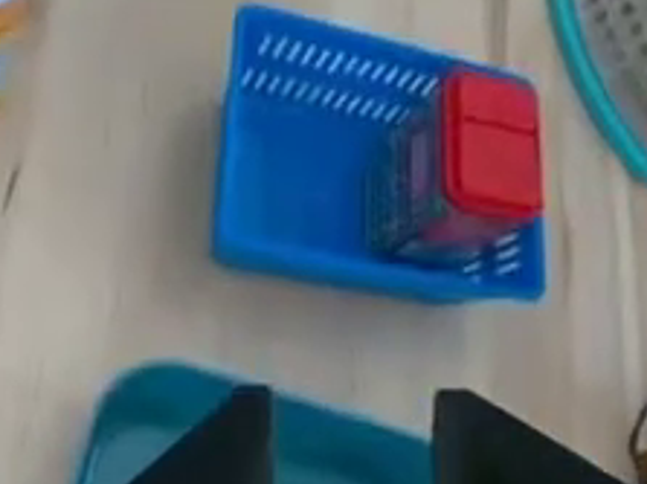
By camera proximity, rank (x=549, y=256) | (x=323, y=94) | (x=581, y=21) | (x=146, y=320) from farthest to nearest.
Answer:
(x=581, y=21) → (x=549, y=256) → (x=323, y=94) → (x=146, y=320)

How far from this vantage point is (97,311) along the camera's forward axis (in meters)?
0.398

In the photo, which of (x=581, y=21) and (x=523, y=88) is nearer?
(x=523, y=88)

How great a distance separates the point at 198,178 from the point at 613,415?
9.66 inches

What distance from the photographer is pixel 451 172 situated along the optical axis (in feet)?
1.297

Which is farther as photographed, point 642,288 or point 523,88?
point 642,288

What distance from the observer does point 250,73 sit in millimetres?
447

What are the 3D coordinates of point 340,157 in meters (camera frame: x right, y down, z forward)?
(0.008, -0.042, 0.473)

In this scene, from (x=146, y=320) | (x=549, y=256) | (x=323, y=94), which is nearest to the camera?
(x=146, y=320)

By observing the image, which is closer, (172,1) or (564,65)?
(172,1)

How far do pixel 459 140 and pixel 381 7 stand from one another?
0.148 meters

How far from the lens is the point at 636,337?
1.689ft

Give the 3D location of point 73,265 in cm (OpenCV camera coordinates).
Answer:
(-10.7, 1.0, 40.0)

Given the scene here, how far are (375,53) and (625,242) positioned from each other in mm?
194

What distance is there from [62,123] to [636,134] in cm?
32.0

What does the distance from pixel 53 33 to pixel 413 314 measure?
216mm

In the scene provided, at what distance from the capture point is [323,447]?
0.391m

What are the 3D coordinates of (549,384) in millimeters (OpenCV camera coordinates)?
(114, 72, 482)

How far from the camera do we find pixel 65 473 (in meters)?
0.370

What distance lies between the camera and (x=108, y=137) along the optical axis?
1.400ft

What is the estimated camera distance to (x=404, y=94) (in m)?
0.463

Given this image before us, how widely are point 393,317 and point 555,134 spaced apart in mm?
160

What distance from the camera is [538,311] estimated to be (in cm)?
49.3
